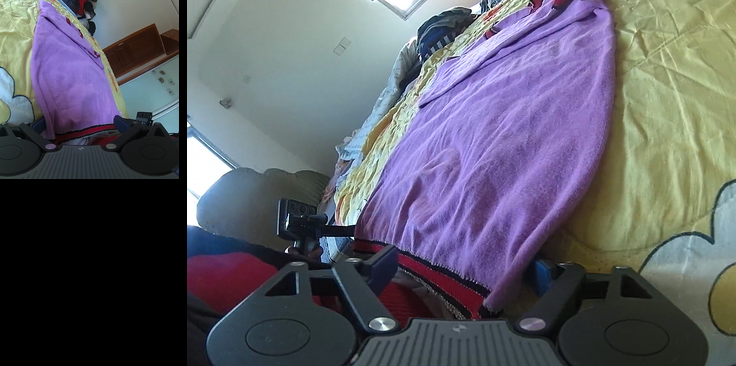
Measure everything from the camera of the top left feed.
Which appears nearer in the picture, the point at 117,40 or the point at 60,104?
the point at 60,104

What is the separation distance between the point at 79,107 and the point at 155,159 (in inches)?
7.40

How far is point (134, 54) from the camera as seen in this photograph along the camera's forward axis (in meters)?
2.418

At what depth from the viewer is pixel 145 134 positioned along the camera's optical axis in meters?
0.084

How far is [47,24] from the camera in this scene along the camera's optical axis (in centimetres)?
23.8

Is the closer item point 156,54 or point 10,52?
point 10,52

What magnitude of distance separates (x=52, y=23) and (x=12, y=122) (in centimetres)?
31.6

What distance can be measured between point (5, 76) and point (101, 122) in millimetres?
256

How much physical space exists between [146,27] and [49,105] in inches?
111.04

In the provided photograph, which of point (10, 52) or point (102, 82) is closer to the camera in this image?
point (10, 52)

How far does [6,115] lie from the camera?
0.288 ft

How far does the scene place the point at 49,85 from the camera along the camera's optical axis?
17.0 centimetres

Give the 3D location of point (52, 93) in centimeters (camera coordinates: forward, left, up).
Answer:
(17.2, 6.3, -0.6)

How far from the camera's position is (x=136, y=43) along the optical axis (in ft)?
7.328

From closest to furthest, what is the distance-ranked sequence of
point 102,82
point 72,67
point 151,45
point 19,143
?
point 19,143 < point 72,67 < point 102,82 < point 151,45

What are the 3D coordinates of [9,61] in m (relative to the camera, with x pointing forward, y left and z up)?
(0.110, 0.113, 0.041)

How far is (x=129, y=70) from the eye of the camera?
8.886 feet

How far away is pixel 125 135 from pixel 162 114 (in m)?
1.122

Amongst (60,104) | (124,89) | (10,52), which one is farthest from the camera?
(124,89)

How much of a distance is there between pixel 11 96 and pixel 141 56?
2917 millimetres

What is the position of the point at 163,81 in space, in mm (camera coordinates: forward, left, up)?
(1174, -1056, 124)

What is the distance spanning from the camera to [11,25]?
12.7cm

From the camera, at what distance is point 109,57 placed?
2.512m
